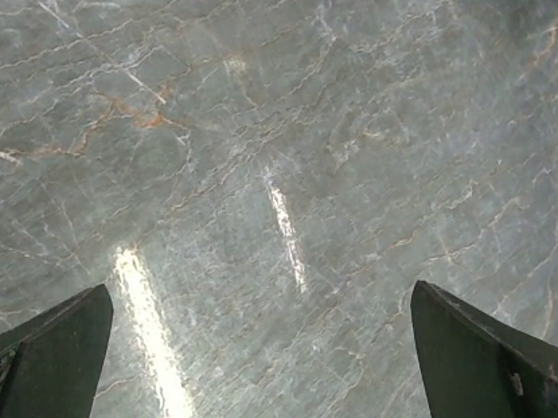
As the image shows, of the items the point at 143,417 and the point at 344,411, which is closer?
the point at 143,417

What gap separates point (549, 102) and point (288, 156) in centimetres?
32.4

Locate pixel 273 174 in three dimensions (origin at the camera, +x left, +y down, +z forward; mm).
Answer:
(4, -23, 351)

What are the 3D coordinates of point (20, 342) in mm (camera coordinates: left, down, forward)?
(49, 25, 97)

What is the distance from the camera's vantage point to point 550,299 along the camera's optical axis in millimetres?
516

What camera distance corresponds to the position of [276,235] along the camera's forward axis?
35.0 centimetres

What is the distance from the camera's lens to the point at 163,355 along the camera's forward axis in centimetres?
30.2

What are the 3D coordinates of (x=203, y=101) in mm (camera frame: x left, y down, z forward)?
(47, -66, 328)

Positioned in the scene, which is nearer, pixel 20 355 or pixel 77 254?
pixel 20 355

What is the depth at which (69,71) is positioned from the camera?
285 millimetres

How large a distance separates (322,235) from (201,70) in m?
0.137

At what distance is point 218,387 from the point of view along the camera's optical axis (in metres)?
0.319

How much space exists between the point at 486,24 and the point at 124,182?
36.6 cm

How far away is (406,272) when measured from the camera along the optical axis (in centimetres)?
41.3

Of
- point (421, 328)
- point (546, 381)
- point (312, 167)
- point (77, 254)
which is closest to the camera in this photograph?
point (546, 381)

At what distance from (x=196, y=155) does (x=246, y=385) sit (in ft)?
0.485

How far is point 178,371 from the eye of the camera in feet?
1.005

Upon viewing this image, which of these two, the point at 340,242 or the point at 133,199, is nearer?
the point at 133,199

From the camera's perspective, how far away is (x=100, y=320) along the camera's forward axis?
137 millimetres

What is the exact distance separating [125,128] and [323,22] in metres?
0.170

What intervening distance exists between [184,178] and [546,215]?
0.379m

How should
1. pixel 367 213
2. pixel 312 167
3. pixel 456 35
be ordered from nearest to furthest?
pixel 312 167
pixel 367 213
pixel 456 35

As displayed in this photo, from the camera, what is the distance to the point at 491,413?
0.316 ft
